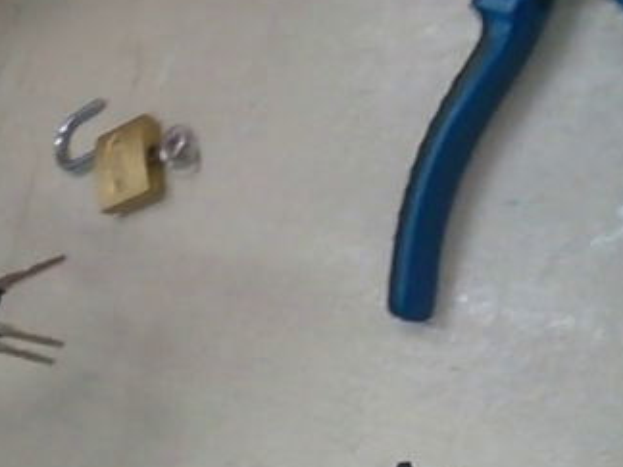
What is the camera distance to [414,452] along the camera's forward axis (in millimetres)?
278

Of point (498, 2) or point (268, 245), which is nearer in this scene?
point (498, 2)

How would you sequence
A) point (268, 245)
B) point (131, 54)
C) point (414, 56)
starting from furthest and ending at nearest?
point (131, 54) > point (268, 245) > point (414, 56)

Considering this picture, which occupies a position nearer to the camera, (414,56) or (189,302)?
(414,56)

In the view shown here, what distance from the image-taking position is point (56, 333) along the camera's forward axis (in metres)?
0.384

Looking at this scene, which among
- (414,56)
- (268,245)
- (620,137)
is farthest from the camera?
(268,245)

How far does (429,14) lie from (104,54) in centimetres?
16.7

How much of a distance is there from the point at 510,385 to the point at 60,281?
221 millimetres

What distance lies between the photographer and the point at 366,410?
29.0 centimetres

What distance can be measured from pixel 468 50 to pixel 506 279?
0.078 metres

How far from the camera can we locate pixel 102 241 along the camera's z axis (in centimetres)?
37.6

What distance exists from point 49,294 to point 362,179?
0.571 feet

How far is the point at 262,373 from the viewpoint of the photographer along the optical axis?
1.034 feet

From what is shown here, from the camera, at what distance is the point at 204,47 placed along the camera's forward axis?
36.1cm

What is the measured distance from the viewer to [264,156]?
33.3cm

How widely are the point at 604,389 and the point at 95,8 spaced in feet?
0.950

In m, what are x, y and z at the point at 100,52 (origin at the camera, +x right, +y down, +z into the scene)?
(-0.102, -0.087, 0.399)

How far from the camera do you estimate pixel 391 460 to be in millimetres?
281

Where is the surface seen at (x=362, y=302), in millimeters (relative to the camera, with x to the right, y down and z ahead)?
(17, 24, 298)

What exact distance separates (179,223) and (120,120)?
0.067 meters

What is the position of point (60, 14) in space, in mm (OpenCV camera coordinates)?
(-129, -112, 422)

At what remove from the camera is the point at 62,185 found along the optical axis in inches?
15.73

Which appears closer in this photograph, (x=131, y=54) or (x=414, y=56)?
(x=414, y=56)
